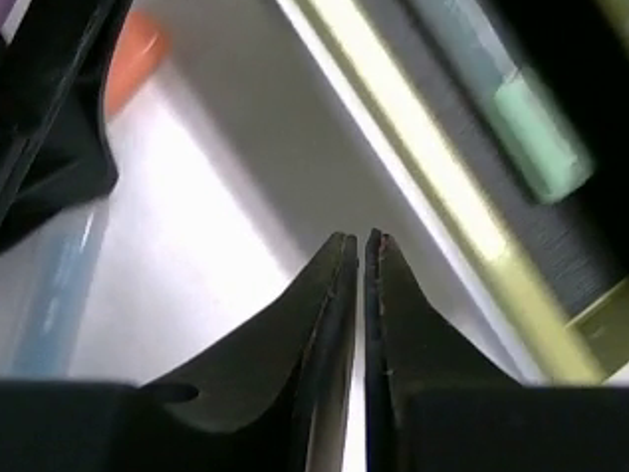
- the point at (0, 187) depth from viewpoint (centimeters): 22.2
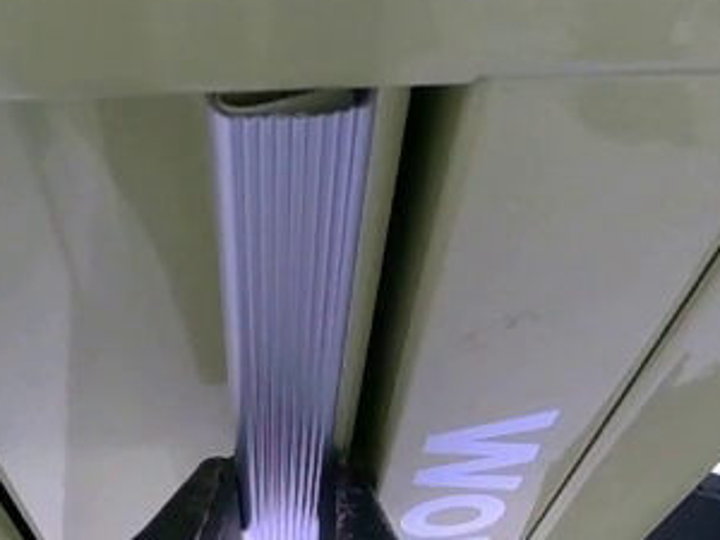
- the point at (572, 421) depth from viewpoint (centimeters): 12.7
